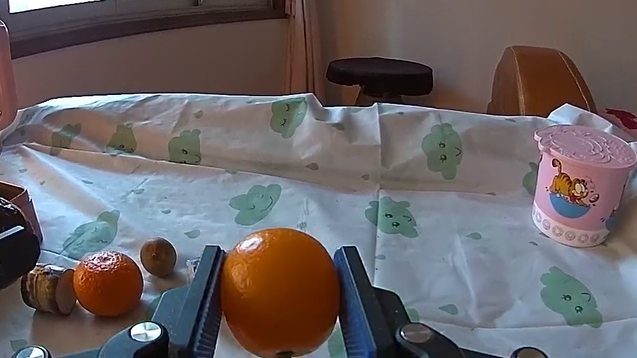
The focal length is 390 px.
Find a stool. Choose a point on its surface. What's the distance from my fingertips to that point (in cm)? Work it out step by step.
Where the fingertips would meet: at (279, 263), depth ≈ 12.9 cm
Stool: at (378, 76), depth ≈ 196.5 cm
Ahead = object depth − fingertip depth = 196.5 − 12.9 = 183.6 cm
Right of the fingertips ≈ 52.8 cm
Down from the fingertips ≈ -44.3 cm
Distance = √(ahead² + right² + down²) = √(183.6² + 52.8² + (-44.3)²) = 196.1 cm
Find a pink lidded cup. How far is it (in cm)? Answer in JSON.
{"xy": [584, 188], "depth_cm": 24.7}
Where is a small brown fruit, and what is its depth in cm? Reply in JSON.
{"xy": [158, 256], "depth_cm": 25.8}
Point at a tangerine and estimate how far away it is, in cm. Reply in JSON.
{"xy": [109, 284], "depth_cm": 21.4}
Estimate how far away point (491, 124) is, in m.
0.396
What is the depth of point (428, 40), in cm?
228.3
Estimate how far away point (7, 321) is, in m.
0.204
